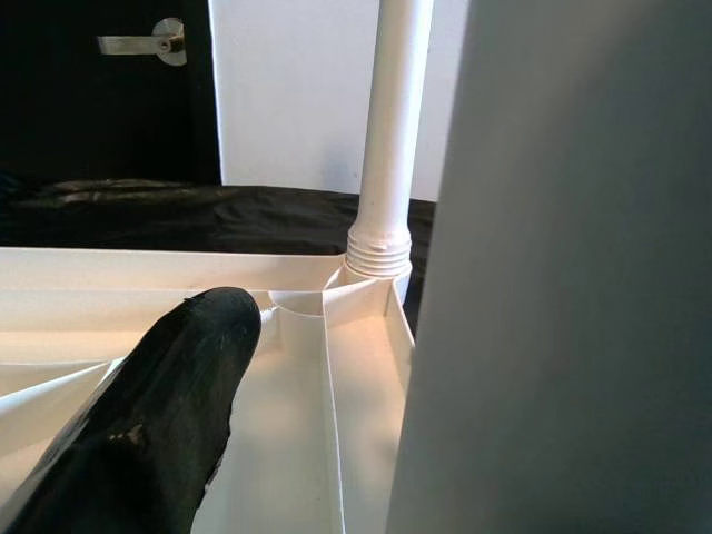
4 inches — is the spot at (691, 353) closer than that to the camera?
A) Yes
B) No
A

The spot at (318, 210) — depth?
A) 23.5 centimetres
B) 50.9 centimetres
B

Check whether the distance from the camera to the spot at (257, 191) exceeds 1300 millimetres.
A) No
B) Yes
A

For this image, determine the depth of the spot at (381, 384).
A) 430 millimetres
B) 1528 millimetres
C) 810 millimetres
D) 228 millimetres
D

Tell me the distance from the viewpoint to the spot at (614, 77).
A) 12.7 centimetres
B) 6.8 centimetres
B

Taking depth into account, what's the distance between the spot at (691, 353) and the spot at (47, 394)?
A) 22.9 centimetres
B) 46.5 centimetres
A

